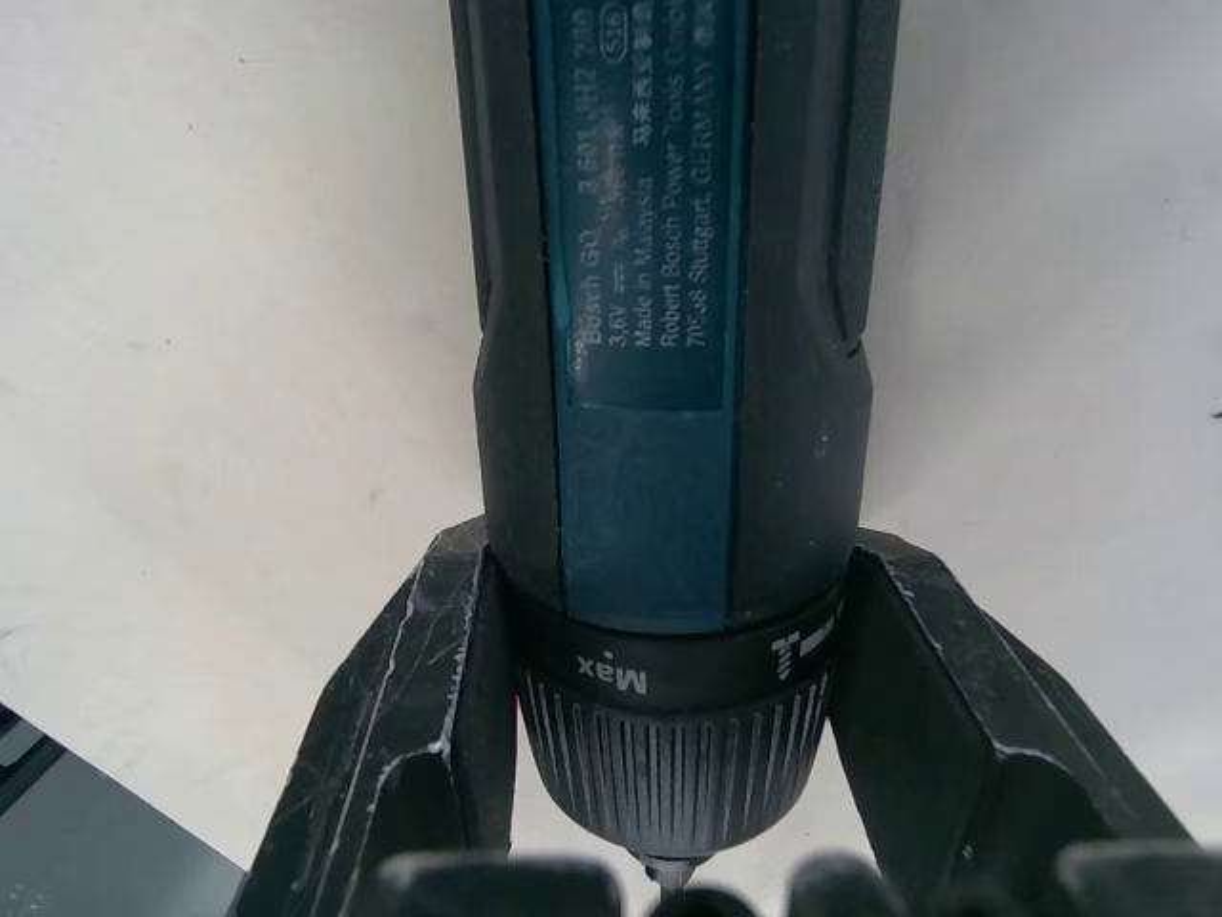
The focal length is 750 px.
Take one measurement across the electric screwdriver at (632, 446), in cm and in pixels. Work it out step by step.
Physical size ≈ 3.6 cm
Endpoints: (480, 446), (865, 446)
Size in the image = 865 - 480 = 385 px
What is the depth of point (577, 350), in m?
0.06
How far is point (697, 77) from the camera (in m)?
0.05
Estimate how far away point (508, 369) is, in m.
0.07
